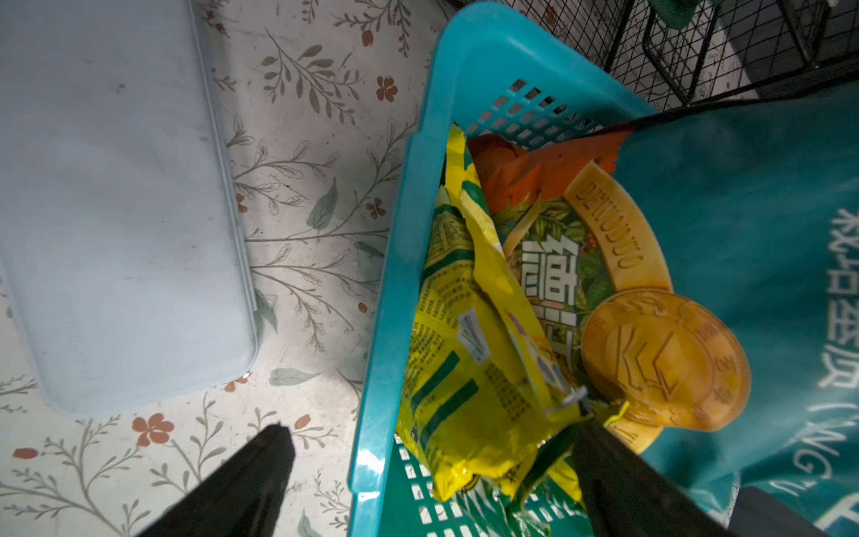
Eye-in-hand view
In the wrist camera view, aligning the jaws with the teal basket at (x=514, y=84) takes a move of 4.6 cm right and 9.7 cm up.
